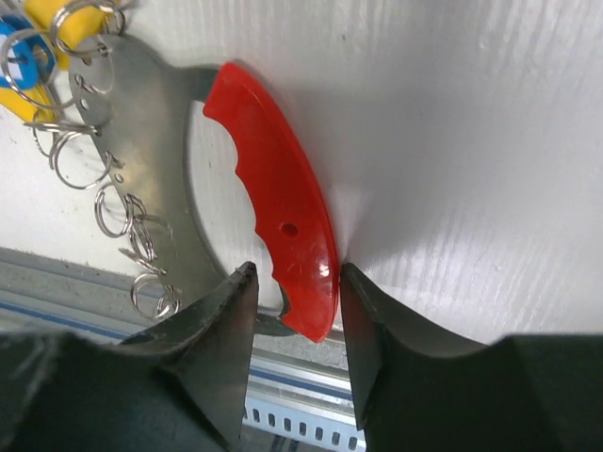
Q: My fingers vs the red curved strip at pixel column 273, row 188: how far apart, left to right?
A: 0.009m to the left.
Q: How far does the hand have to reach forward to get level with the red curved strip at pixel column 273, row 188?
A: 0.013m.
